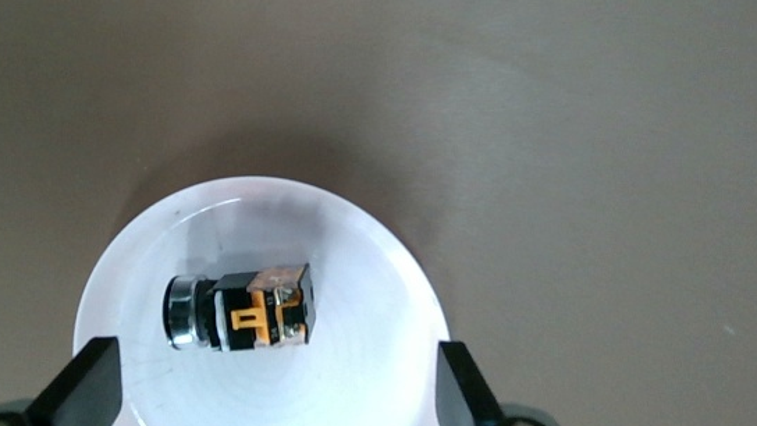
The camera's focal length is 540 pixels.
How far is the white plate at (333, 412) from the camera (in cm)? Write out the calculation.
Physical size ~ 18.7 cm
Opposite edges: (75, 333), (447, 333)
Size in the image = 447 - 75 = 372 px
Distance from the camera = focal length * physical size / size in the image = 540 * 18.7 / 372 = 27.1 cm
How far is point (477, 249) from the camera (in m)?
0.264
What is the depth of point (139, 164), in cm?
27.9
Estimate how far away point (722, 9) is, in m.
0.245
